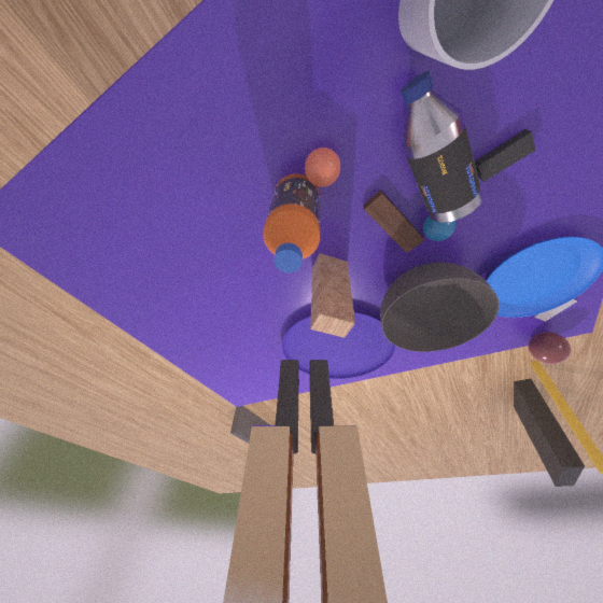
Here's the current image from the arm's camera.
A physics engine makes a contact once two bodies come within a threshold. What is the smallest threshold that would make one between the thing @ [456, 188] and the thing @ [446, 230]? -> 0.006 metres
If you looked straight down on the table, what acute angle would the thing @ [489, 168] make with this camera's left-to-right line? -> 41 deg
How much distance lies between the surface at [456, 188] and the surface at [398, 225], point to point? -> 0.098 metres
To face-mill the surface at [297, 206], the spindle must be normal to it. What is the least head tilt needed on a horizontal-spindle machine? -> 1 deg
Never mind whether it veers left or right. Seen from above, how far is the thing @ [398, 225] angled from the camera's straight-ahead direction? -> 51 deg
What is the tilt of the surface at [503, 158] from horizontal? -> 1 deg
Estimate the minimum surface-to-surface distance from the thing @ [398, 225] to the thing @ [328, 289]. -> 0.085 metres
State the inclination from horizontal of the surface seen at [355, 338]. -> 0 deg
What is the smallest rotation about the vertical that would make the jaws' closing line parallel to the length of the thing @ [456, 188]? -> 56 deg
